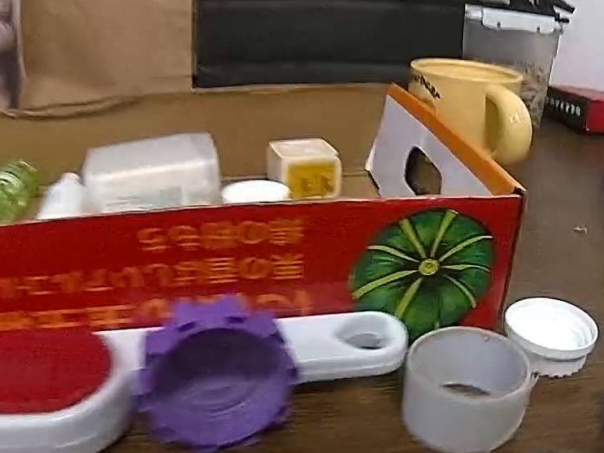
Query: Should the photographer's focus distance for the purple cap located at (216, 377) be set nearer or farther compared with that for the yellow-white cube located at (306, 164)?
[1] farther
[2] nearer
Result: [2]
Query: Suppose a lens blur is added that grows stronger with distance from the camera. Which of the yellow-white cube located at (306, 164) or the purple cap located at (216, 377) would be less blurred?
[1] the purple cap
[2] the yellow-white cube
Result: [1]
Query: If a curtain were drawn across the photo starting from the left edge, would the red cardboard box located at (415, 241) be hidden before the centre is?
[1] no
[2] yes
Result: [1]
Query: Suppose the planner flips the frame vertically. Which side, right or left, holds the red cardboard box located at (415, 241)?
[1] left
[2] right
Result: [2]
